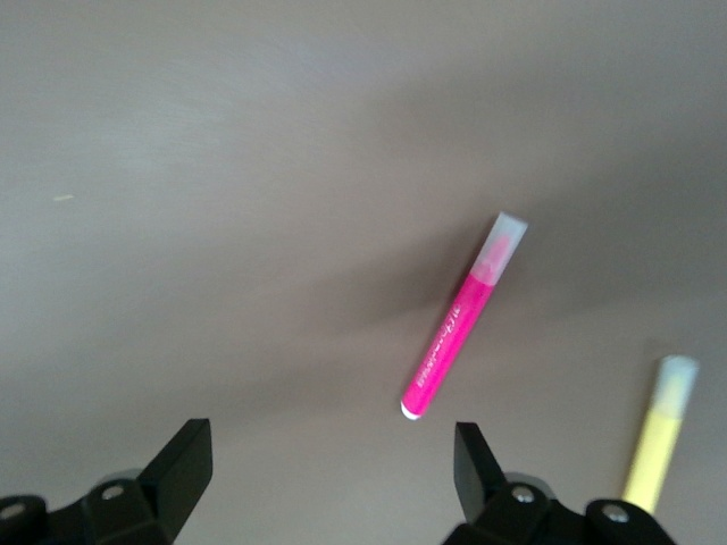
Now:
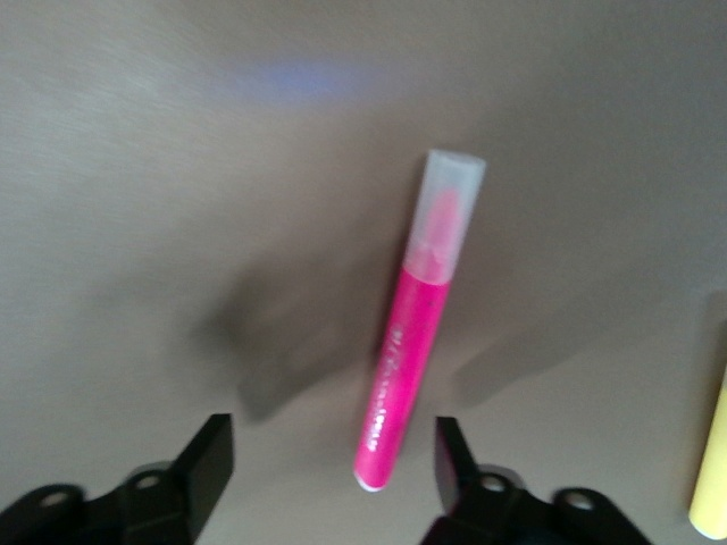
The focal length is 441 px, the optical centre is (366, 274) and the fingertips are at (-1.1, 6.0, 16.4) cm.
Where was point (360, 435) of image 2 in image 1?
[414, 374]
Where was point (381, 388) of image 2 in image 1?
[437, 344]
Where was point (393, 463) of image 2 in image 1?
[430, 400]
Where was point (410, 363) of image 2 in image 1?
[460, 330]
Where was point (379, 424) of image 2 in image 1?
[429, 368]
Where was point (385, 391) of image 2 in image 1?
[439, 346]
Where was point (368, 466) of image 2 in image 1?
[414, 397]
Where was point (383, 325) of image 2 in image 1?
[450, 303]
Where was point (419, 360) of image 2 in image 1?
[466, 328]
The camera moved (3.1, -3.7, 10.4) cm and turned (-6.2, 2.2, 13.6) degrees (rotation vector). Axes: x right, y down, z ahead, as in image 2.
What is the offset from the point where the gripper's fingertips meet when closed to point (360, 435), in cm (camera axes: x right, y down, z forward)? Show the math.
Same point in image 1: (414, 374)
Lens distortion: small
Corrected for the turn = (414, 374) rotated by (6.2, -2.2, -13.6) degrees = (413, 313)
Disparity in y = 313 − 435 = -122 px
Pixels from centre = 313 − 274 = 39 px
Depth = (focal length × move down − pixels from centre × move ahead) / disparity = (441 × (-3.7) − 39 × 10.4) / (-122) = (-1631.7 − 405.6) / (-122) = -2037.3 / (-122) = 16.7 cm
Right of the camera = (x − centre x) × depth / focal length = (360 − 366) × 16.7 / 441 = -0.2 cm
Down from the camera = (y − centre y) × depth / focal length = (435 − 274) × 16.7 / 441 = 6.1 cm
Offset = (right, down, depth) − fingertips = (-0.2, 6.1, 16.7) − (-1.1, 6.0, 16.4) = (0.9, 0.1, 0.3) cm
Would closing now pinch that exact spot? yes
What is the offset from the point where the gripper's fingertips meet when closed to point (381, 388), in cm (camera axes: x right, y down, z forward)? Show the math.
Same point in image 1: (437, 344)
Lens distortion: small
Corrected for the turn = (437, 344) rotated by (6.2, -2.2, -13.6) degrees = (428, 280)
Disparity in y = 280 − 388 = -108 px
Pixels from centre = 280 − 274 = 6 px
Depth = (focal length × move down − pixels from centre × move ahead) / disparity = (441 × (-3.7) − 6 × 10.4) / (-108) = (-1631.7 − 62.4) / (-108) = -1694.1 / (-108) = 15.7 cm
Right of the camera = (x − centre x) × depth / focal length = (381 − 366) × 15.7 / 441 = 0.5 cm
Down from the camera = (y − centre y) × depth / focal length = (388 − 274) × 15.7 / 441 = 4.1 cm
Offset = (right, down, depth) − fingertips = (0.5, 4.1, 15.7) − (-1.1, 6.0, 16.4) = (1.6, -1.9, -0.7) cm
Would closing now pinch that exact spot? no
